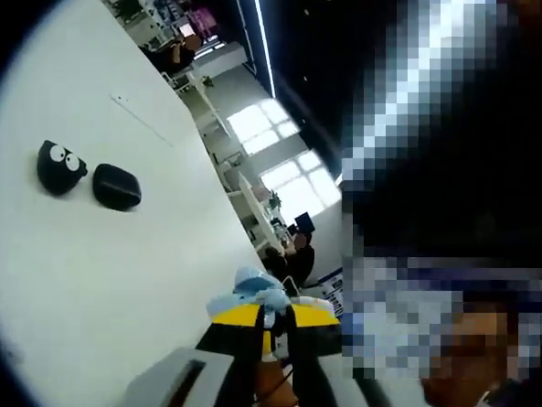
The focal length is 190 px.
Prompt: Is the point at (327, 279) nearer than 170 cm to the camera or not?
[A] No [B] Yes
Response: A

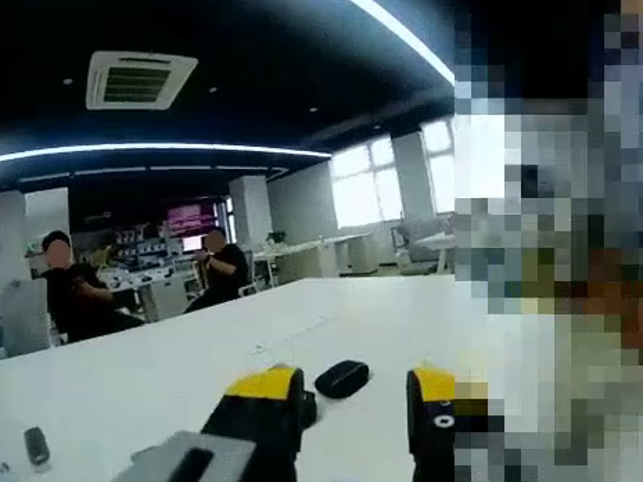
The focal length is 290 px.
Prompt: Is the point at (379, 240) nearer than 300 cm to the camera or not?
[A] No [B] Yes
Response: A

